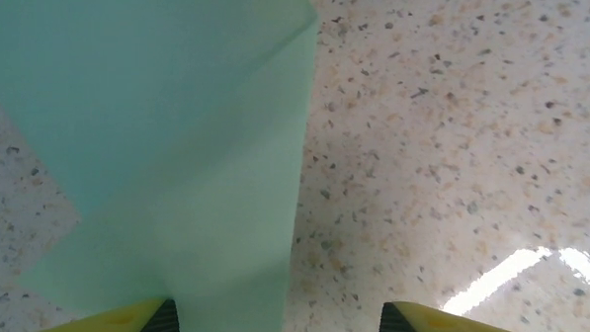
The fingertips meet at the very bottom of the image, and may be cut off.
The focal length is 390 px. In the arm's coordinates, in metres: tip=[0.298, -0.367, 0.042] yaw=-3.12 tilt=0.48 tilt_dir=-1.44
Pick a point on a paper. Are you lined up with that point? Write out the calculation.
Paper: pixel (149, 63)
Where the gripper would land: (284, 285)
Error right in the picture ≈ -0.043 m
Error up in the picture ≈ 0.071 m
Picture right, in the arm's axes = (cos(yaw), sin(yaw)) = (cos(-3.12), sin(-3.12)) = (-1.000, -0.022)
Picture up, in the arm's axes = (-sin(yaw), cos(yaw)) = (0.022, -1.000)
Move = error right · picture right + error up · picture up = -0.043 · (-1.000, -0.022) + 0.071 · (0.022, -1.000) = (0.045, -0.070) m
Target = tip + move = (0.298, -0.367) + (0.045, -0.070) = (0.343, -0.437) m
Distance to move = √(0.045² + (-0.070)²) = 0.083 m
Lined up (within 0.02 m)? 0.083 ≥ 0.02, so no
